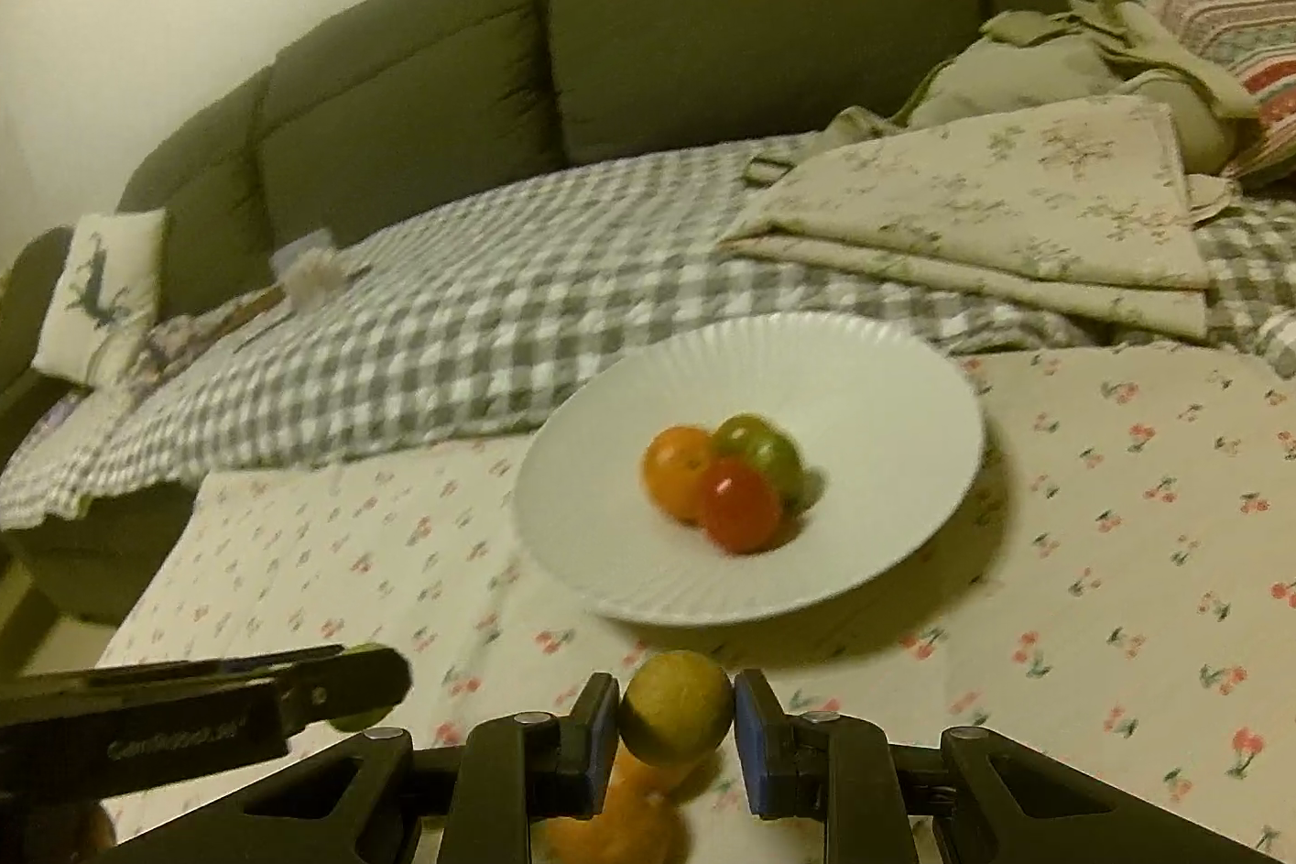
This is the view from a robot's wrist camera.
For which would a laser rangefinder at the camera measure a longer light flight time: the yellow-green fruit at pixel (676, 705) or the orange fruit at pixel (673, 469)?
the orange fruit
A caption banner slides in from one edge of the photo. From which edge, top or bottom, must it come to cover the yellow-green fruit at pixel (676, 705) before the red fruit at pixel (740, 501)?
bottom
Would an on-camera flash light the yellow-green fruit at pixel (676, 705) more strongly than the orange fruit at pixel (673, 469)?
yes
